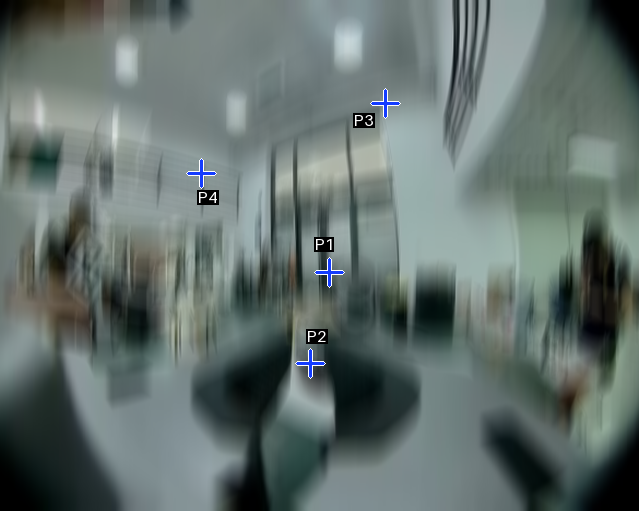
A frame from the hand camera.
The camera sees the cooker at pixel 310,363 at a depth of fifty-two centimetres.
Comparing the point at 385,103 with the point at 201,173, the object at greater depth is the point at 201,173.
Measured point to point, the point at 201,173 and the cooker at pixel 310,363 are five hundred thirty-three centimetres apart.
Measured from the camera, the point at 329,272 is four hundred six centimetres away.
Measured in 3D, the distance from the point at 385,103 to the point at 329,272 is four hundred forty centimetres.
